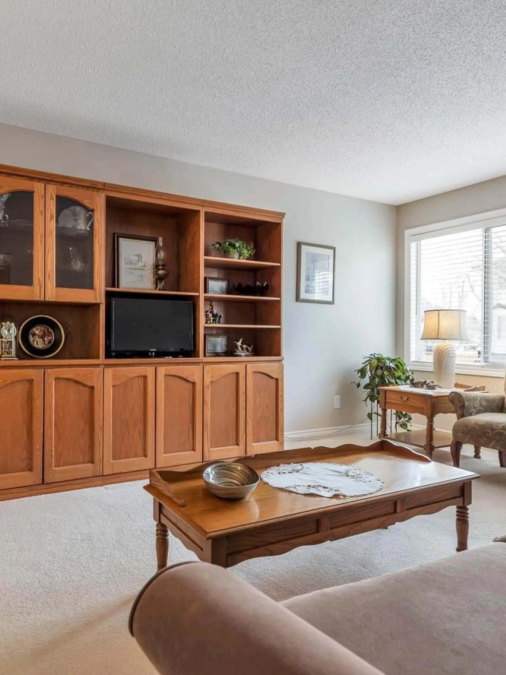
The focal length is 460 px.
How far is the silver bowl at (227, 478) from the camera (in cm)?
182.6
